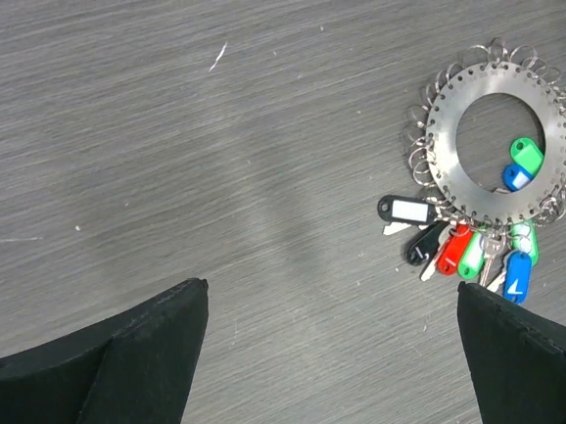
Q1. In the image, is the green tag located at x=524, y=151 up or down from the blue tag located at x=519, y=261?
1. up
2. down
A1. 1

Q2. If the gripper's fingertips can go 110 millimeters, is the metal key located at x=493, y=245 close enough to reach in a straight line?
1. Yes
2. No
A2. 2

Q3. In the photo, is the green tag located at x=524, y=151 further right or further left than the black-tagged key located at x=412, y=211?
1. left
2. right
A3. 2

Q4. Horizontally in the image, which side of the blue tag located at x=519, y=261 is the gripper on?
1. right
2. left
A4. 2

Q5. Quick check: if the gripper pushes 260 millimeters straight ahead, do the fingertips stop short of the black-tagged key located at x=412, y=211?
1. No
2. Yes
A5. 1

